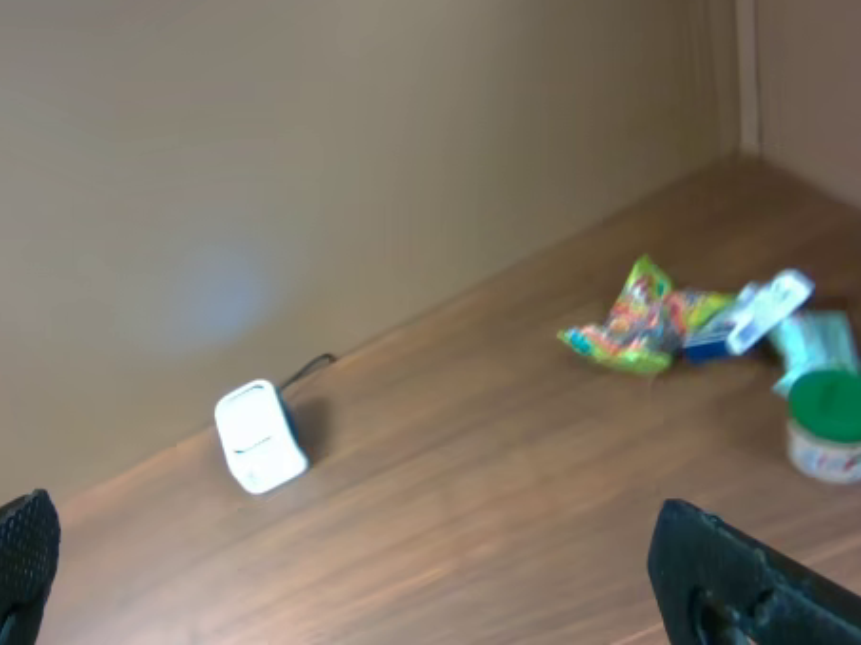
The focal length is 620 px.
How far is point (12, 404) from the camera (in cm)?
86.6
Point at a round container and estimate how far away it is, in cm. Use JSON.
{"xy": [839, 398], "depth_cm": 50.8}
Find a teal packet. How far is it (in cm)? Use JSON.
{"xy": [812, 333], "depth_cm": 60.8}
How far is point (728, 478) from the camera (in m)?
0.587
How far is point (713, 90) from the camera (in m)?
0.832
